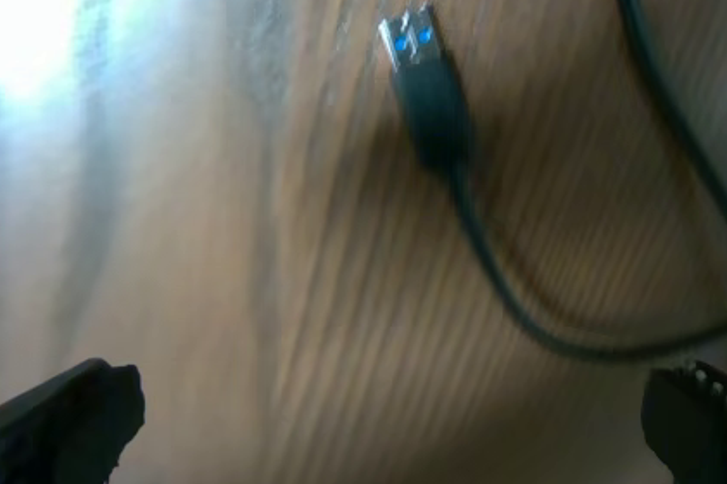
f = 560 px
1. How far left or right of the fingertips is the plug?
0.8 cm right.
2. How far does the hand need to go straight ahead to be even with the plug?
Roughly 7.2 cm.
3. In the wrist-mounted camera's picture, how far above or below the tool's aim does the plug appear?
3.7 cm up.
